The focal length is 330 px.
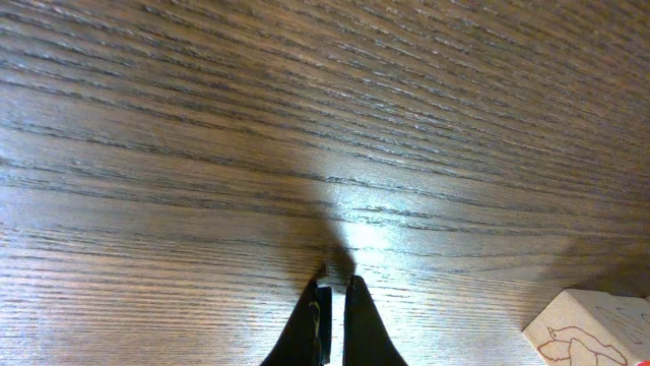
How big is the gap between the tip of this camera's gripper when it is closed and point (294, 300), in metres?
0.009

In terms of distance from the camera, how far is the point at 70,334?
8.4 cm

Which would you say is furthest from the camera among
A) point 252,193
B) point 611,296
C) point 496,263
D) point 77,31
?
point 611,296

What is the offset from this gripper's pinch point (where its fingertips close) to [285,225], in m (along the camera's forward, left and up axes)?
(-0.014, 0.009, 0.023)

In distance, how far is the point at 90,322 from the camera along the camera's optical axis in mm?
84

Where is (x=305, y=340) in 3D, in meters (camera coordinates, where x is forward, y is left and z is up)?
(0.067, 0.004, -0.032)

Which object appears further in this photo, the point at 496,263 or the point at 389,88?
the point at 496,263

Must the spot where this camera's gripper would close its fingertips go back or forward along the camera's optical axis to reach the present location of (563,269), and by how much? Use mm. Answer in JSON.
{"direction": "forward", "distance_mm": 28}

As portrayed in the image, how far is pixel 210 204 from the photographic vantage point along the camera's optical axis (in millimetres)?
74

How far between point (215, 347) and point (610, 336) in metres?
0.14

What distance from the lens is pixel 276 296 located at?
0.09m

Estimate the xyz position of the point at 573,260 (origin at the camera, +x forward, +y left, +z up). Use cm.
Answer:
(12.2, -9.3, -2.9)

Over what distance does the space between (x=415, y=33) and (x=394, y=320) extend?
9.2 centimetres

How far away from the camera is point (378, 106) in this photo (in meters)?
0.07

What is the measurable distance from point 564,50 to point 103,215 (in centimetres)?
10.8

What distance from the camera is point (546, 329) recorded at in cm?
13.4

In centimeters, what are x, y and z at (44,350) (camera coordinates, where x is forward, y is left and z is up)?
(8.5, 7.3, -4.3)

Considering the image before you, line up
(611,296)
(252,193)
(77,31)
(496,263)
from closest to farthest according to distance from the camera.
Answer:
(77,31)
(252,193)
(496,263)
(611,296)

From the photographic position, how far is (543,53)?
0.07 m

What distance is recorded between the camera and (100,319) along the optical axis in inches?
3.30

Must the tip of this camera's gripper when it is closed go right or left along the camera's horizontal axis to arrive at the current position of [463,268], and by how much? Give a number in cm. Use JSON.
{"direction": "right", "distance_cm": 4.6}

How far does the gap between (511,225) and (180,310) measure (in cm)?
10.0

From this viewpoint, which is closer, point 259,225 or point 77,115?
point 77,115

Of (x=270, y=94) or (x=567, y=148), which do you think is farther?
(x=567, y=148)

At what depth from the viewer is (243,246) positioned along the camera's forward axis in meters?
0.08

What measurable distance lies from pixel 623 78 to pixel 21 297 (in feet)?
0.51
